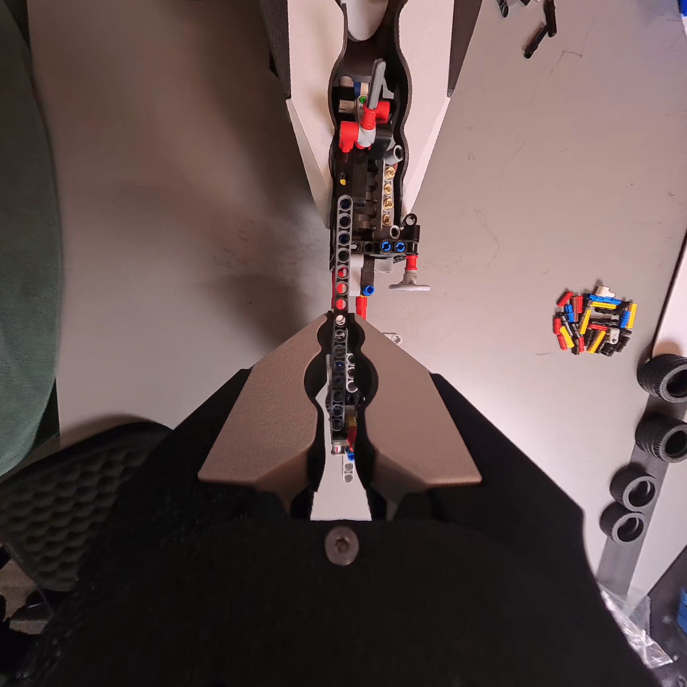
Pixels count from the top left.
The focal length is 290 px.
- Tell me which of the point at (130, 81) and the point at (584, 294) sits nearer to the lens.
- the point at (130, 81)
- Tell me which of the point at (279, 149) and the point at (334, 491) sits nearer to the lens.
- the point at (279, 149)
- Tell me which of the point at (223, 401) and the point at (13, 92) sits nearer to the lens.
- the point at (223, 401)
